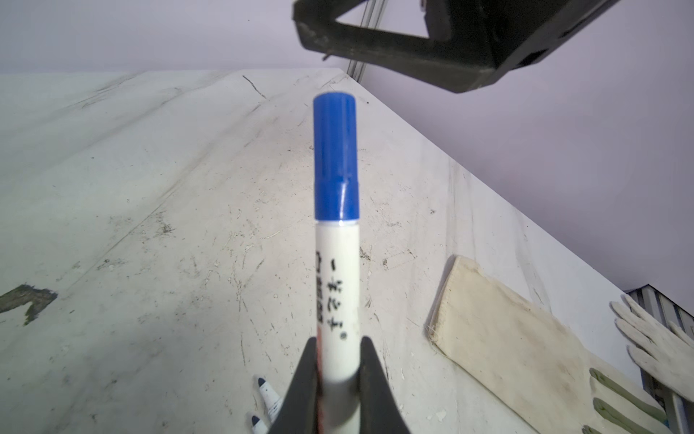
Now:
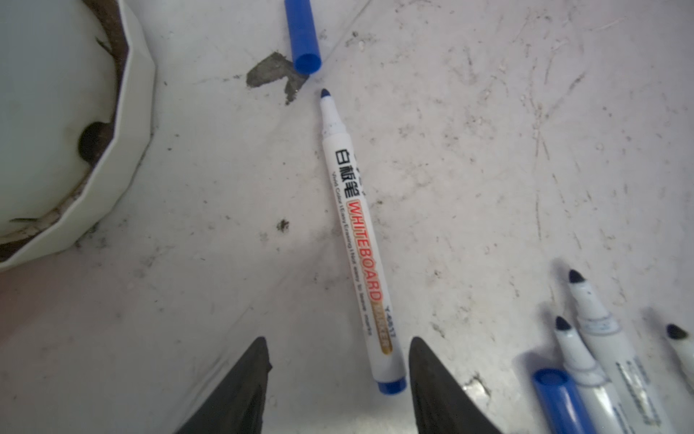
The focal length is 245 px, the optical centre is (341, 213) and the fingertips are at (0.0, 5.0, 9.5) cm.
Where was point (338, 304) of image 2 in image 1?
out of view
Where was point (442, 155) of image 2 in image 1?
[173, 328]
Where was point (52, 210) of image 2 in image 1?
out of view
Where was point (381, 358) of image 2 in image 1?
out of view
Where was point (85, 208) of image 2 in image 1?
out of view
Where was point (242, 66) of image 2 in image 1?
out of view
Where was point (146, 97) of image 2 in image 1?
out of view
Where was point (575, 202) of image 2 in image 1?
[265, 332]
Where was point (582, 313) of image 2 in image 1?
[267, 406]
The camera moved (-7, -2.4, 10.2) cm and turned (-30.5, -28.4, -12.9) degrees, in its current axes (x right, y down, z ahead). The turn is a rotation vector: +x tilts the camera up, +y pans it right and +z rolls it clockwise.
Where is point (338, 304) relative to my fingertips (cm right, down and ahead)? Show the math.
In image 1: out of view, so can't triangulate
Depth ≈ 11.2 cm
Right of the camera ≈ -0.1 cm
Down from the camera ≈ 3.9 cm
From the fingertips = (right, down, depth) − fingertips = (-0.1, 3.9, 11.2) − (0.0, 5.0, 9.5) = (-0.1, -1.1, 1.7) cm
Would the fingertips close on that exact spot? no
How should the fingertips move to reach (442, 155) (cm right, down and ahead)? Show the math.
In image 1: (173, 328)
Lens distortion: small
Without the rotation = (173, 328) rotated by (30.5, 28.4, 12.9) degrees = (318, 163)
Disparity in x = 318 − 442 = -124 px
Pixels from centre = 318 − 341 = -23 px
Depth = (focal length × move right − pixels from centre × move ahead) / disparity = (245 × (-7) − (-23) × 10.2) / (-124) = (-1715 − (-234.6)) / (-124) = -1480.4 / (-124) = 11.9 cm
Right of the camera = (x − centre x) × depth / focal length = (442 − 341) × 11.9 / 245 = 4.9 cm
Down from the camera = (y − centre y) × depth / focal length = (155 − 213) × 11.9 / 245 = -2.8 cm
From the fingertips = (right, down, depth) − fingertips = (4.9, -2.8, 11.9) − (0.0, 5.0, 9.5) = (4.9, -7.8, 2.4) cm
Would the fingertips close on that exact spot? no
